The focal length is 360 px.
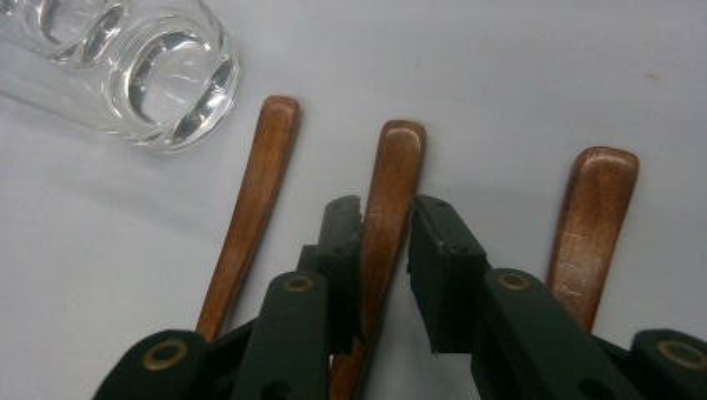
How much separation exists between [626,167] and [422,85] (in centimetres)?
6.8

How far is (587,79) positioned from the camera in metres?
0.116

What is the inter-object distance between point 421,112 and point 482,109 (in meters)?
0.021

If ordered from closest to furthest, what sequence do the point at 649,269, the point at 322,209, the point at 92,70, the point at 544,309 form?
1. the point at 544,309
2. the point at 649,269
3. the point at 322,209
4. the point at 92,70

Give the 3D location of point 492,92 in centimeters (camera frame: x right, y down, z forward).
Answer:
(4.8, -3.7, 12.3)

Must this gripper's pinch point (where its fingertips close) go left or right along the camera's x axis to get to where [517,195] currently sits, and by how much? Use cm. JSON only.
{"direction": "right", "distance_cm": 4.3}

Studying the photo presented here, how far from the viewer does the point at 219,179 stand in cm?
14.8

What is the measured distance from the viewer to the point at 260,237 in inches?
5.26

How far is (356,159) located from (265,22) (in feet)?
0.260

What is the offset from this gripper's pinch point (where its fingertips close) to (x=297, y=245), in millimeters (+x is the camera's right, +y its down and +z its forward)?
(-29, 10, 19)

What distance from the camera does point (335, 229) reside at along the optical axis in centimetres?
8.3

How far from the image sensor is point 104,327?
14.9 cm

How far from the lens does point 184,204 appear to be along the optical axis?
15.0 centimetres

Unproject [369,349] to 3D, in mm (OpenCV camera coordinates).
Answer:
(5, 48, 117)

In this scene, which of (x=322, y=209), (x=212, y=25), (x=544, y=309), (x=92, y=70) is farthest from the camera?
(x=92, y=70)

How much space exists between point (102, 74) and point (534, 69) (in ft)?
0.613

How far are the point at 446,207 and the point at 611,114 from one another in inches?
2.66

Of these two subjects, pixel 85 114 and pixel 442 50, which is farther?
pixel 85 114

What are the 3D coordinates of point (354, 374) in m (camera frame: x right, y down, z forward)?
(0.000, 0.055, 0.114)

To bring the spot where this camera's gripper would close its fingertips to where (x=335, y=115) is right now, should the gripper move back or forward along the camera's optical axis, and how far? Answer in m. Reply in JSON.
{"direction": "forward", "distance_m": 0.026}

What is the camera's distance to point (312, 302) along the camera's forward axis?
63 mm

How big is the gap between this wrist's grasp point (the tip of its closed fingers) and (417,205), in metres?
0.022

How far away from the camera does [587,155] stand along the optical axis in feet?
0.342

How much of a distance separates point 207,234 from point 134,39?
95 mm

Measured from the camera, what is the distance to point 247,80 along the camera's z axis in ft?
0.506

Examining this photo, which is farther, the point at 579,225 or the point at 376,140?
the point at 376,140
